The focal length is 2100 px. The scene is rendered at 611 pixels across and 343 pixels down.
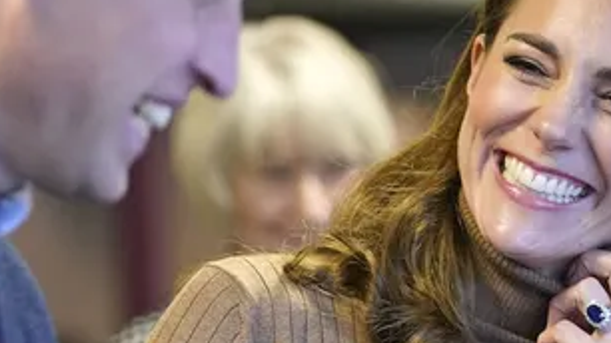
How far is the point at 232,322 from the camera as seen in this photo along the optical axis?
2.02m

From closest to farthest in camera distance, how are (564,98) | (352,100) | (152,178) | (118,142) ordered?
(118,142) → (564,98) → (352,100) → (152,178)

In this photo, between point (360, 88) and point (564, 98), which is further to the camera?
point (360, 88)

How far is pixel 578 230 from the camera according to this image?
2.12 meters

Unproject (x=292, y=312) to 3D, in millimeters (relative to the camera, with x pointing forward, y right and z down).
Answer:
(2067, -13, 138)

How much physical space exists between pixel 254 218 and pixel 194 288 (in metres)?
1.25

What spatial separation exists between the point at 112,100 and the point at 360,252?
3.37 feet

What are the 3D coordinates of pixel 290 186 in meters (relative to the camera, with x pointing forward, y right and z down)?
(3.30, -0.02, 0.02)

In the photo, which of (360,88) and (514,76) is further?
(360,88)

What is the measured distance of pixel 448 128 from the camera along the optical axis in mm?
2259

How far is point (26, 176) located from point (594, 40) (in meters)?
1.03

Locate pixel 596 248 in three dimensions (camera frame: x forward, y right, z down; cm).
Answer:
(217, 30, 8)

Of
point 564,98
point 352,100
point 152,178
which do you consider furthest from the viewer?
point 152,178

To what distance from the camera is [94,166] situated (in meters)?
1.16

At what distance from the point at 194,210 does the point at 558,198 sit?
1.57 meters

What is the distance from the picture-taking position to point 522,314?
7.11 feet

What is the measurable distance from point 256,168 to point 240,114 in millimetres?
89

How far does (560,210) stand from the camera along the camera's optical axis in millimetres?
2099

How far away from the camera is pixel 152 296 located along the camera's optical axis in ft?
28.8

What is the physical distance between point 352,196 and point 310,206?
1001mm

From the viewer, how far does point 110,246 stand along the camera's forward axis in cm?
1486

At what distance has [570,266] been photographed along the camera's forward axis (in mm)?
2175

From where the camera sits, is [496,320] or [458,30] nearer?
[496,320]
